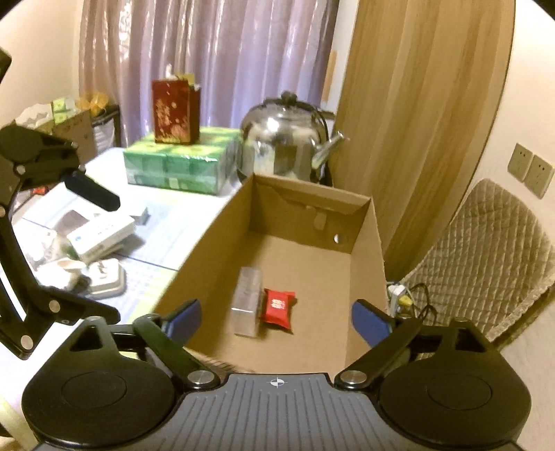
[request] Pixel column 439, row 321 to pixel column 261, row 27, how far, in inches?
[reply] I get 62.4 in.
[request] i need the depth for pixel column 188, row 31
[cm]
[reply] About 106.5 cm.
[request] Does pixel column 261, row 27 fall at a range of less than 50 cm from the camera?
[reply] no
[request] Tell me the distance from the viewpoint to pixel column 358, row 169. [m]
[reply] 0.713 m, roughly.
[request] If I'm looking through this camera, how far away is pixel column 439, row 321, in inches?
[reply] The camera is 24.0 in from pixel column 439, row 321.
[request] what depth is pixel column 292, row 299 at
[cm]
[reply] Somewhere near 39.2 cm.
